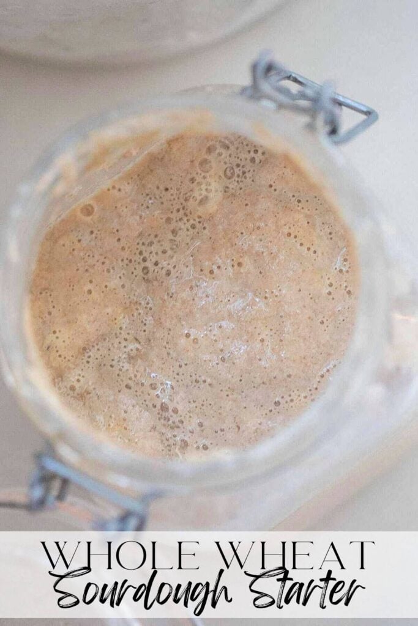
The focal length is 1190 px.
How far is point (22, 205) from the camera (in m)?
0.302
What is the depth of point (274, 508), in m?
0.357
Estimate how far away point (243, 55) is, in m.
0.385
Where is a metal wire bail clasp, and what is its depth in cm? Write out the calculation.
Pixel: (306, 98)
Opposite edges: (253, 73), (366, 128)
Size in pixels = sqrt((366 - 253)^2 + (128 - 73)^2) = 126 px
True size: about 3.3 cm
Distance from the camera = focal length * true size / size in pixels = 1190 * 3.3 / 126 = 31.2 cm
